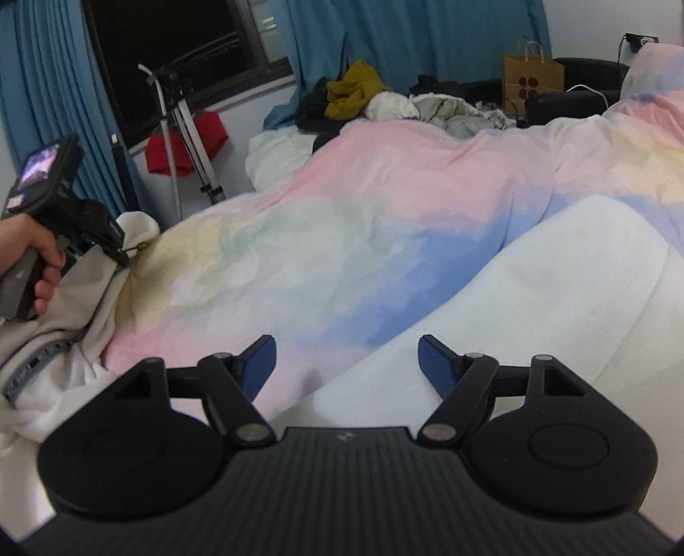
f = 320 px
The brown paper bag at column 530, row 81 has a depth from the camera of 39.5 inches.
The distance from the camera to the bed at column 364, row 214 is 12.5 inches.
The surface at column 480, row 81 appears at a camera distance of 48.7 inches.
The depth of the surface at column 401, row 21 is 43.2 inches.
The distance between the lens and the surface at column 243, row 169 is 59.6 inches.
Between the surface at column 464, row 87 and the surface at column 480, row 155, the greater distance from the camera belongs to the surface at column 464, row 87.
